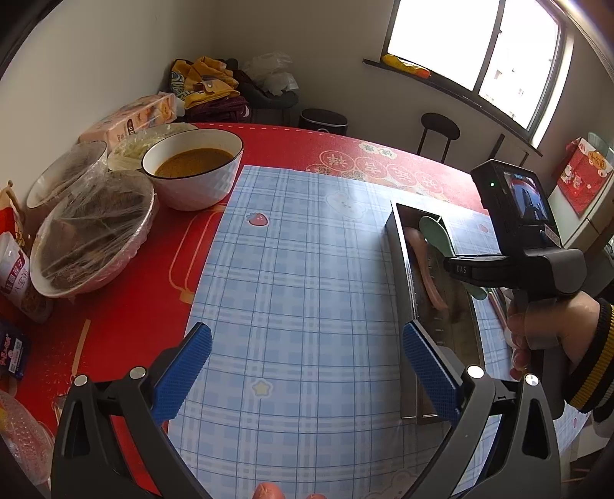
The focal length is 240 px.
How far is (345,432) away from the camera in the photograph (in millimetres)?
165

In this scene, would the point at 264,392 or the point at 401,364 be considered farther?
the point at 401,364

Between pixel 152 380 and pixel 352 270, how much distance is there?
244 mm

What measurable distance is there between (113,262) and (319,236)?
0.24 metres

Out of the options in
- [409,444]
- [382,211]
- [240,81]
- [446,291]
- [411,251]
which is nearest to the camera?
[409,444]

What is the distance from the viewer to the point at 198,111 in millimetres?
534

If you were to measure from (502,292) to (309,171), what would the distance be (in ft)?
1.27

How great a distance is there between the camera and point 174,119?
0.50 m

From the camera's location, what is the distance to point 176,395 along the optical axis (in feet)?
0.22

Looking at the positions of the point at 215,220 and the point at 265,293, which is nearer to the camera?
the point at 265,293

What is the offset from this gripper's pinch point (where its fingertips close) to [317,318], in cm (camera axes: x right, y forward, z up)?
(1.3, 10.3, -3.0)

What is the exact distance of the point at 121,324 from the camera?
0.19 metres

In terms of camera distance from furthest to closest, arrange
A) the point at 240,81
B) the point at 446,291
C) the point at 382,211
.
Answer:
the point at 240,81 → the point at 382,211 → the point at 446,291

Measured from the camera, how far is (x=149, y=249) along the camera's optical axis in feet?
0.82

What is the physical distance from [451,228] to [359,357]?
303 mm

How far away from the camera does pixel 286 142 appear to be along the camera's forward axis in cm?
46.3

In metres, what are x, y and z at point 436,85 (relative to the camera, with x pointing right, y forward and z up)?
(0.701, 0.866, 0.906)

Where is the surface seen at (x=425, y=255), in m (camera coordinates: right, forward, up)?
(0.164, 0.293, 0.000)

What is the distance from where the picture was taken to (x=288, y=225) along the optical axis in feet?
1.01

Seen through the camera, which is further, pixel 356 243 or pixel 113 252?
pixel 356 243

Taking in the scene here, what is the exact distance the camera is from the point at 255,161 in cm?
39.7

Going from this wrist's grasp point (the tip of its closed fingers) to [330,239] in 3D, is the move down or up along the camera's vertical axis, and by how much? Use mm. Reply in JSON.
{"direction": "up", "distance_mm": 55}

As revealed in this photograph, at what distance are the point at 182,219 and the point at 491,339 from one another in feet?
1.51

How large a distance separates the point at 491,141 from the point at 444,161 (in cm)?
40.7

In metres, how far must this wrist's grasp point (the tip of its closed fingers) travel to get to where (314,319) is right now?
0.11

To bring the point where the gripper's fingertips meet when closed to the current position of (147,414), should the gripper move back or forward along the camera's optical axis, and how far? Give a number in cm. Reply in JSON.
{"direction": "back", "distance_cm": 8.6}

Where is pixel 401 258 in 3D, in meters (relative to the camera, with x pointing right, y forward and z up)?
(0.112, 0.258, -0.004)
